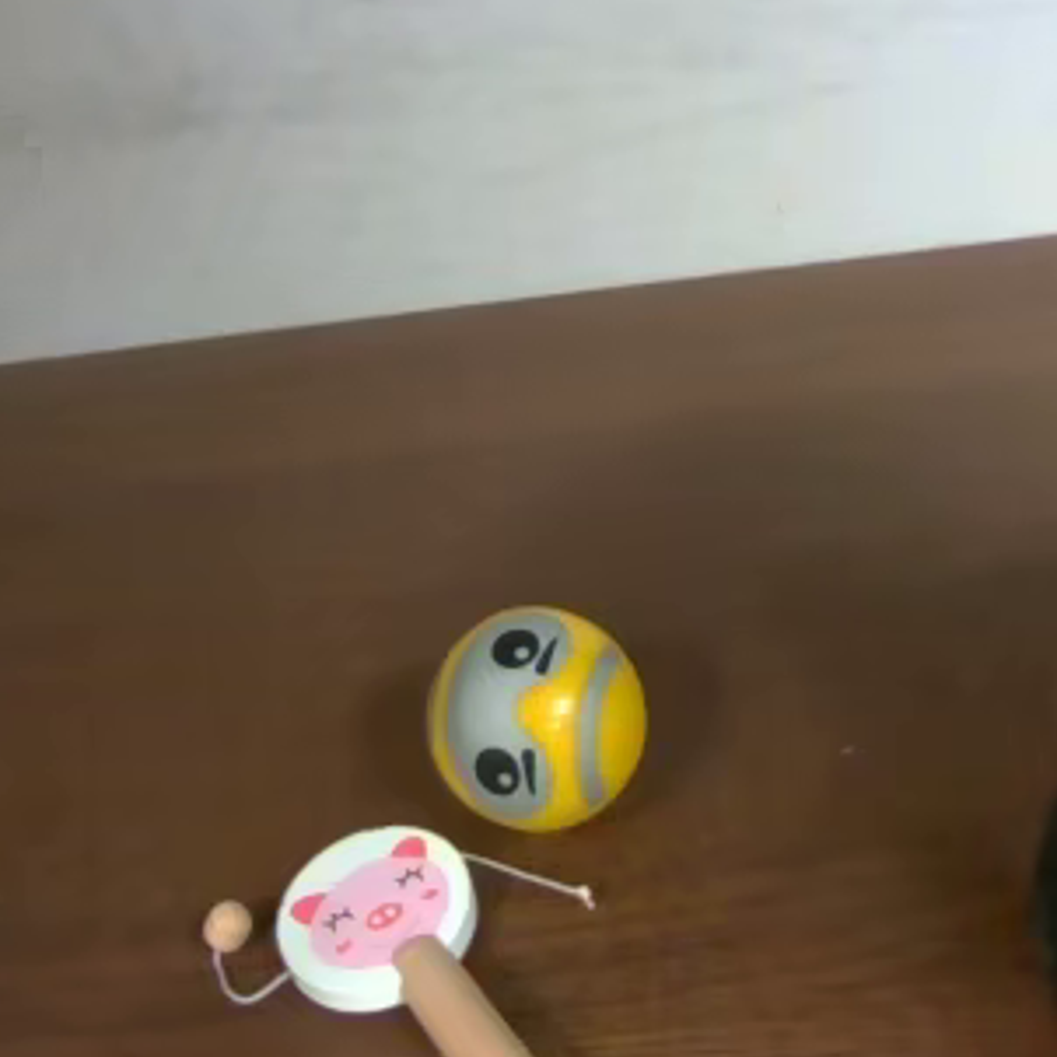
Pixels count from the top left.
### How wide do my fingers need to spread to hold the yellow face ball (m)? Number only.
0.055

